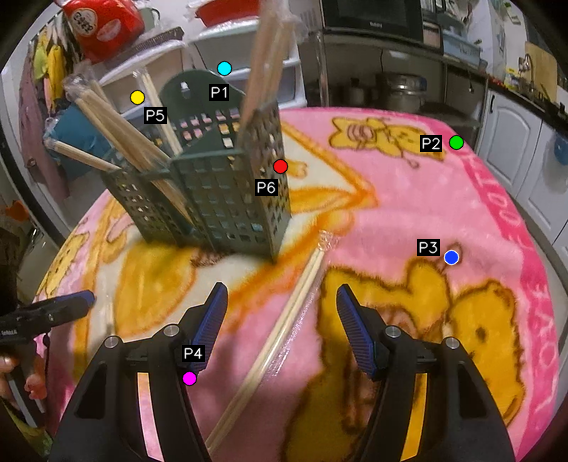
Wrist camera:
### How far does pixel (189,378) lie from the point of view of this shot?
~6.2 cm

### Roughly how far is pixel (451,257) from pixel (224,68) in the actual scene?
~74.0 cm

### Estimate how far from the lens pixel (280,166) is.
~17.3 cm

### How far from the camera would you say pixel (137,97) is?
~51.2 cm

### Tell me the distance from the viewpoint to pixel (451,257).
~15.4 cm

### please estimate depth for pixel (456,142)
~30.2 cm

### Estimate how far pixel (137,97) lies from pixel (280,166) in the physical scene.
~72.3 cm

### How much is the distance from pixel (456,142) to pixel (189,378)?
~51.0 cm

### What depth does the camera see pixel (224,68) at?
~52.4 cm

